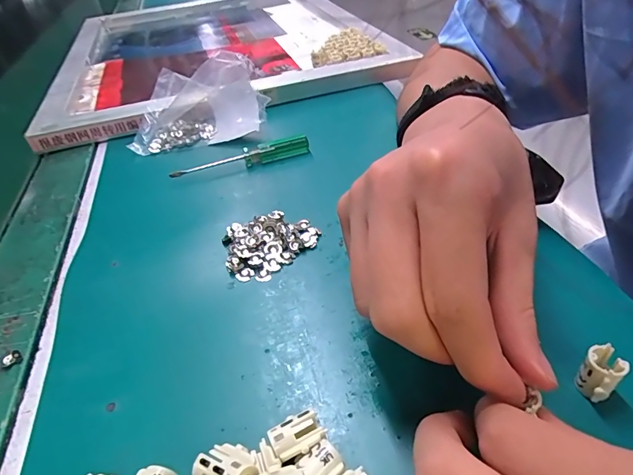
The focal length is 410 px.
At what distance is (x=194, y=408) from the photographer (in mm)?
191

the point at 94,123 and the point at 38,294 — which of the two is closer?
the point at 38,294

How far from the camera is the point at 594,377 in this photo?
0.17 m

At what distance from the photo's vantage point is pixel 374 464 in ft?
0.55

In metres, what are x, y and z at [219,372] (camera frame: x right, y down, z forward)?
(-0.049, 0.068, 0.205)

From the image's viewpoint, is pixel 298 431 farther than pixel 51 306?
No

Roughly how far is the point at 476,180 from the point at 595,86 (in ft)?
0.66

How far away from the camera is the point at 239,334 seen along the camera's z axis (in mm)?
221

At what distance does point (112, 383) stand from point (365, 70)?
0.38m

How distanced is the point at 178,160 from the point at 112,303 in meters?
0.18

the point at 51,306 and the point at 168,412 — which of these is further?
the point at 51,306

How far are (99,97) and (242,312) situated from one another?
1.233 feet

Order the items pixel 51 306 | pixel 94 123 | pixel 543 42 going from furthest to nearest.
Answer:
pixel 94 123
pixel 543 42
pixel 51 306

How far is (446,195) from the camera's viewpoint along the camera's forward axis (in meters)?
0.14

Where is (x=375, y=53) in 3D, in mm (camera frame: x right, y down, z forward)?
(67, -209, 464)

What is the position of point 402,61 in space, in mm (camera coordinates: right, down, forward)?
(94, -193, 446)

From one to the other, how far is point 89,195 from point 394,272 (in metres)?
0.28

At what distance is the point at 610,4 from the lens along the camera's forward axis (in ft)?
0.80

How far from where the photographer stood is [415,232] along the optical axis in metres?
0.15

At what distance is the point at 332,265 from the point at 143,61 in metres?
0.49

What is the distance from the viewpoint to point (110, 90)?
0.49m

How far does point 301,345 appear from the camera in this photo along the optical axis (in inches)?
8.36

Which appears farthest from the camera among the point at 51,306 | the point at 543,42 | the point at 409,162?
the point at 543,42
